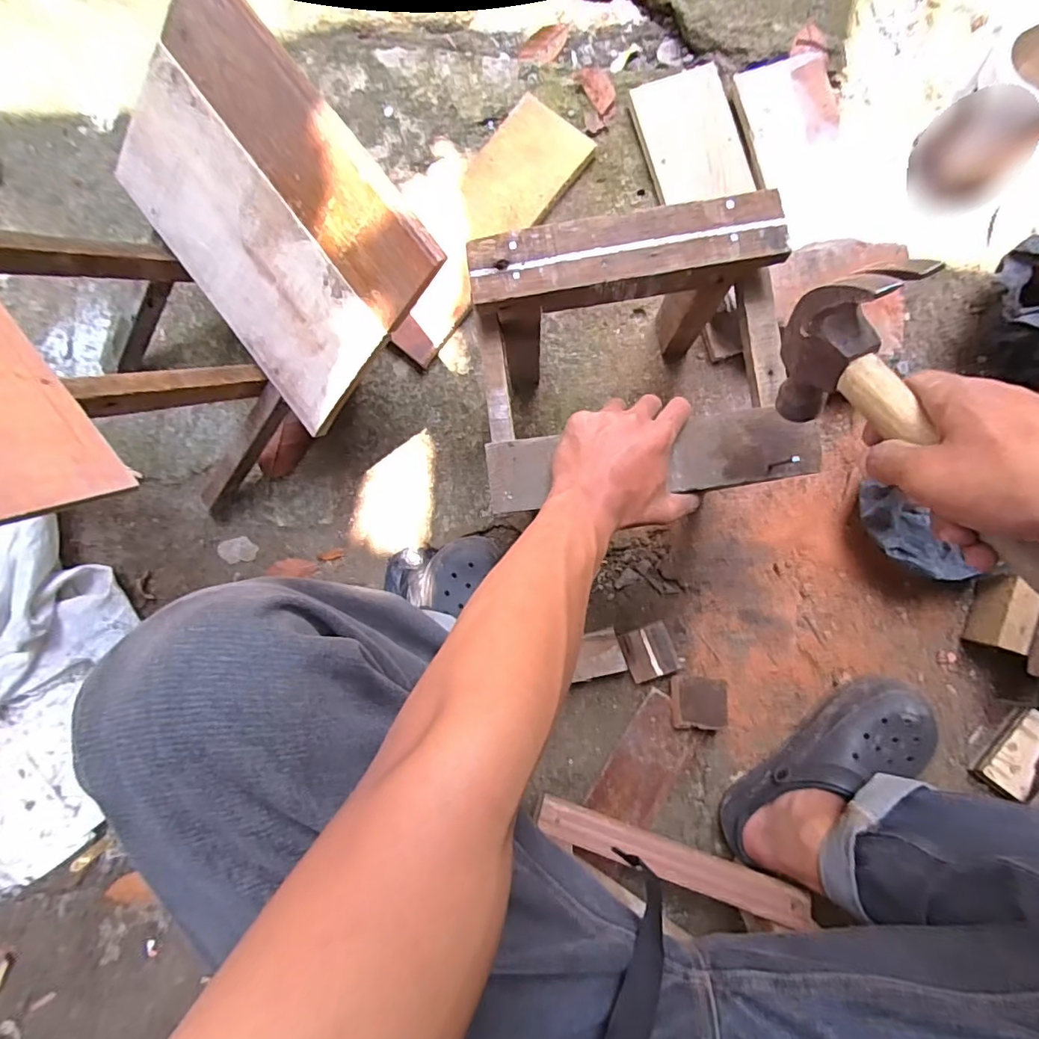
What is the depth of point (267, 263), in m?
0.53
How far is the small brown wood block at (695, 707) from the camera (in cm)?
66.0
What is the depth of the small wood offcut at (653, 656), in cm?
68.2
